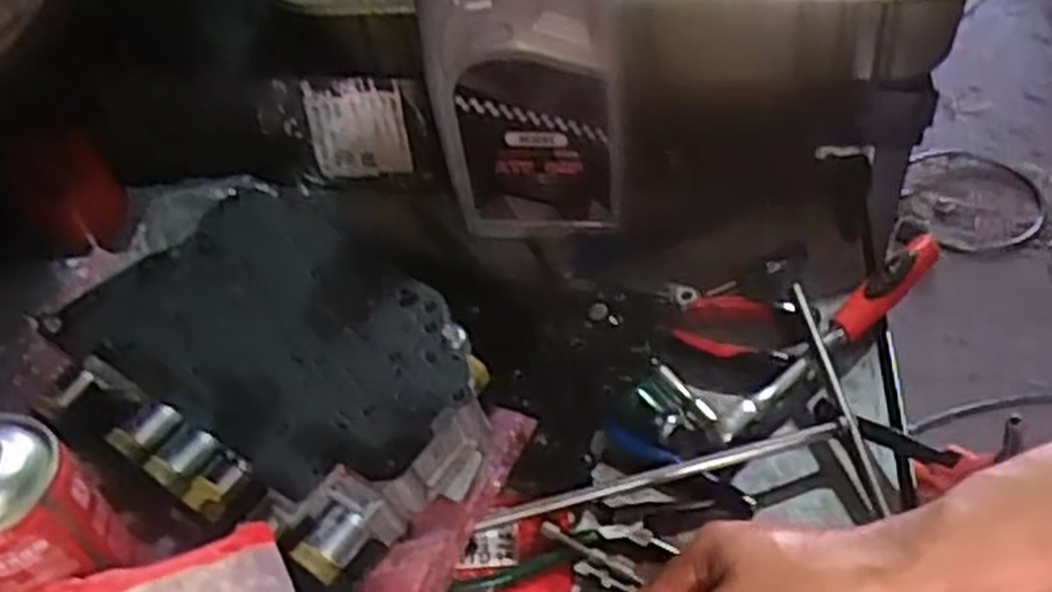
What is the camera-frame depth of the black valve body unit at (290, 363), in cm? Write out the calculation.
Edges: (143, 260), (422, 450)
Real size across the line of sight ≈ 19.9 cm
Apparent size = √((422 − 143)² + (450 − 260)²) = 338 px
Focal length ≈ 980 px
Depth = focal length × real size ÷ apparent size = 980 × 19.9 ÷ 338 = 57.7 cm
